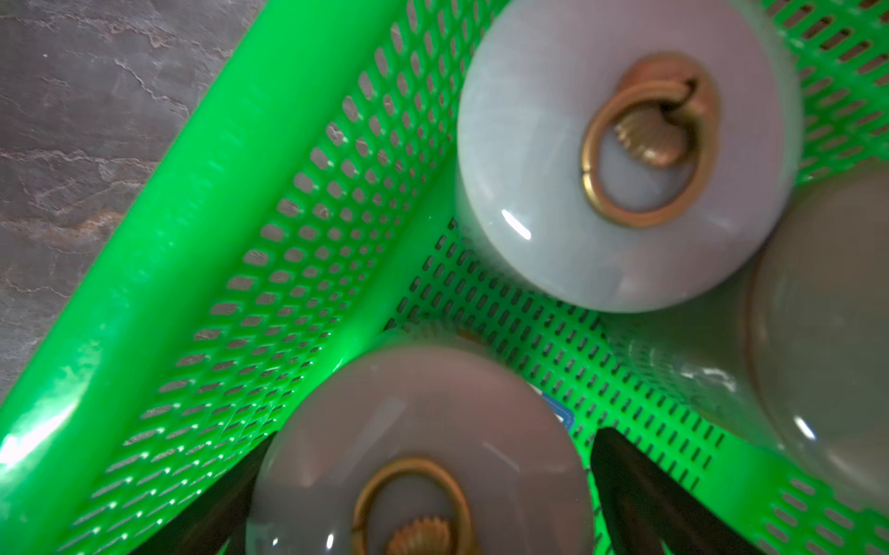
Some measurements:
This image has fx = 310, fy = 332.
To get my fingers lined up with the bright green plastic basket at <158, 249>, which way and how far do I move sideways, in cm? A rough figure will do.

6 to the left

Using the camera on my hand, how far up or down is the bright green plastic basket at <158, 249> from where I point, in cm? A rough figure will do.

6 up

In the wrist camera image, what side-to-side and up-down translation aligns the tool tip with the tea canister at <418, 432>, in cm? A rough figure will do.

0 to the left and 3 up

